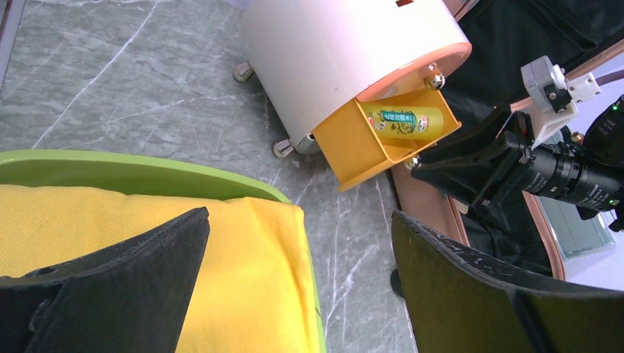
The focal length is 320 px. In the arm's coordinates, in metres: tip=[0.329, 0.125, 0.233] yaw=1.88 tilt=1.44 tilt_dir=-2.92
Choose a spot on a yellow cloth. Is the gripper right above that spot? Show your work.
Yellow cloth: pixel (252, 312)
Where the gripper would land: (171, 288)
Gap right in the image ≈ 0.050 m
Gap up in the image ≈ -0.025 m
Image right, in the arm's axes = (cos(yaw), sin(yaw)) = (cos(1.88), sin(1.88)) = (-0.304, 0.953)
Image up, in the arm's axes = (-sin(yaw), cos(yaw)) = (-0.953, -0.304)
Move = gap right × image right + gap up × image up = 0.050 × (-0.304, 0.953) + (-0.025) × (-0.953, -0.304) = (0.009, 0.055) m
New position = tip + move = (0.329, 0.125) + (0.009, 0.055) = (0.338, 0.180) m
Distance to move = √(0.009² + 0.055²) = 0.056 m
Lined up (within 0.02 m)? 0.056 ≥ 0.02, so no
